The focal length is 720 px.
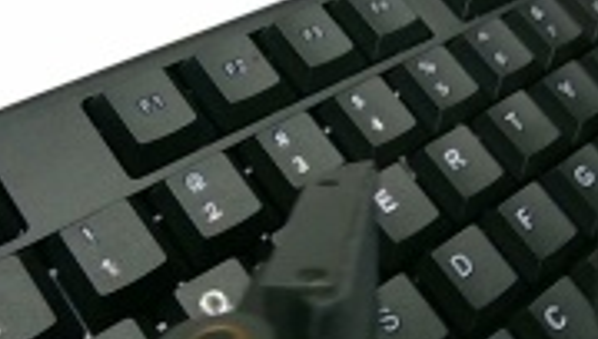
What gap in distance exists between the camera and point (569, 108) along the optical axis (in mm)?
157

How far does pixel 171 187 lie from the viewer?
13.3 centimetres

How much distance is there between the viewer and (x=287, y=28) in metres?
0.155

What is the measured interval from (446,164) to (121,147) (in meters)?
0.062

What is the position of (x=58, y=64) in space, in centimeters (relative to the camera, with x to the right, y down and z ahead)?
(-5.1, -2.3, 16.9)

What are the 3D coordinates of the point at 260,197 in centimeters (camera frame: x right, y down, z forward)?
(-0.6, 0.5, 13.6)

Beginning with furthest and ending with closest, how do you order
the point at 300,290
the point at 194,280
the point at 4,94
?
the point at 4,94
the point at 194,280
the point at 300,290

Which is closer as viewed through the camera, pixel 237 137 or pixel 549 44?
pixel 237 137

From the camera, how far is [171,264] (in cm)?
12.7

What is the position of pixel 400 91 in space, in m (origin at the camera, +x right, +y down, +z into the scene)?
(0.023, -0.017, 0.156)

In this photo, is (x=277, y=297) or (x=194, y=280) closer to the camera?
(x=277, y=297)

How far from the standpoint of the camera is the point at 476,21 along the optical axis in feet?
0.559

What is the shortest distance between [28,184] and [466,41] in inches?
3.74

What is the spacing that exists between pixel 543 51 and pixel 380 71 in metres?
0.042

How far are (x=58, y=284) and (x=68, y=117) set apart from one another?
0.031m

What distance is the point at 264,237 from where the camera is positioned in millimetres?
135

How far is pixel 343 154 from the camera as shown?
0.148 m

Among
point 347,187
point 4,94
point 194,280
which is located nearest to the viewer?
point 347,187

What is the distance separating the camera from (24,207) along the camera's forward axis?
0.131m

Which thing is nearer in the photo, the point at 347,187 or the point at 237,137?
the point at 347,187

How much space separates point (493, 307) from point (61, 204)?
0.079 metres

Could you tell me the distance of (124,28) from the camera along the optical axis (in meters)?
0.177

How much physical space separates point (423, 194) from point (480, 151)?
18mm
